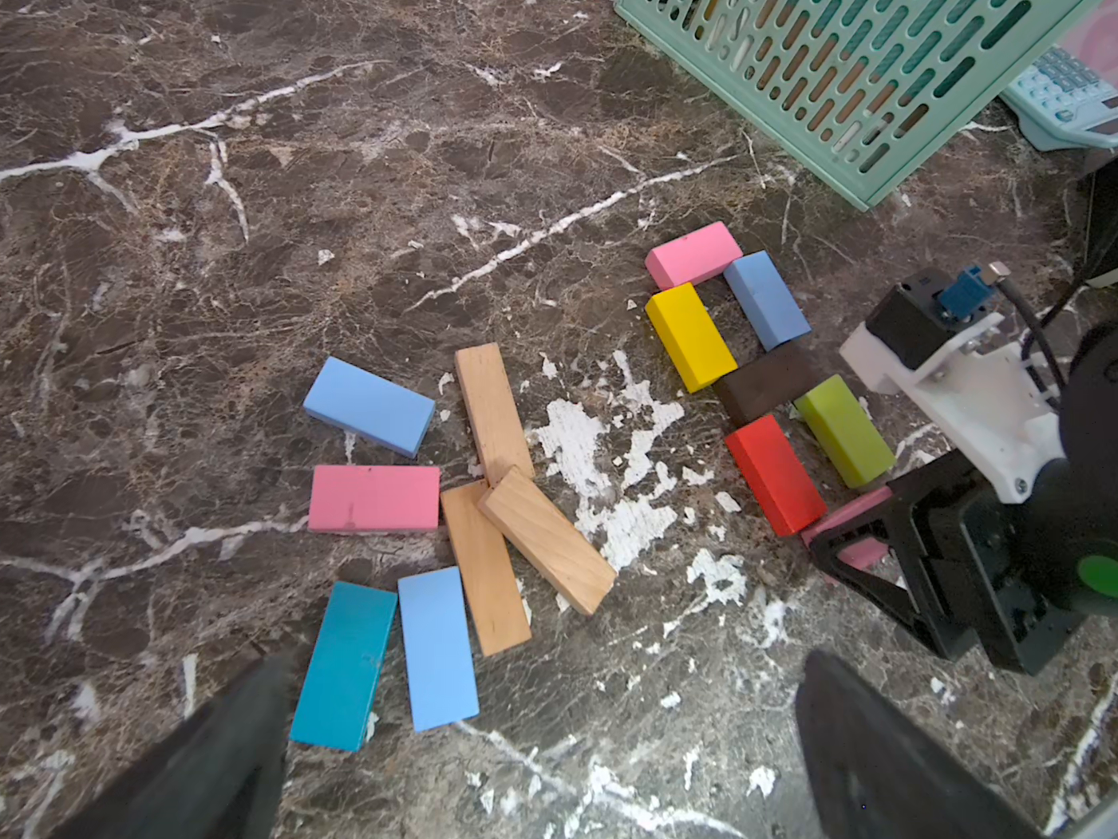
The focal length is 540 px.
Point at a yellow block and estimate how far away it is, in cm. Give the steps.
Location: (677, 313)
Opposite edges: (665, 289), (714, 381)
Span in pixels = √((714 - 665)² + (381 - 289)²) = 104 px
Physical span ≈ 6.1 cm
Distance from the camera = focal length × physical span / span in pixels = 540 × 6.1 / 104 = 31.7 cm
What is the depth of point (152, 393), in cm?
27.3
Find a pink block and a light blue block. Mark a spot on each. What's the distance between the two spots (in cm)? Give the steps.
Pink block: pixel (363, 496), depth ≈ 26.2 cm
Light blue block: pixel (352, 399), depth ≈ 27.7 cm
Gap in the image plane ≈ 4.5 cm
Depth gap = 27.7 - 26.2 = 1.5 cm
Distance = √(gap in the image plane² + depth gap²) = √(4.5² + 1.5²) = 4.7 cm
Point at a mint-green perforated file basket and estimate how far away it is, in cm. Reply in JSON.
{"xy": [863, 40], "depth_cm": 34.9}
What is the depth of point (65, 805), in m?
0.212
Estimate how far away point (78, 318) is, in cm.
27.8
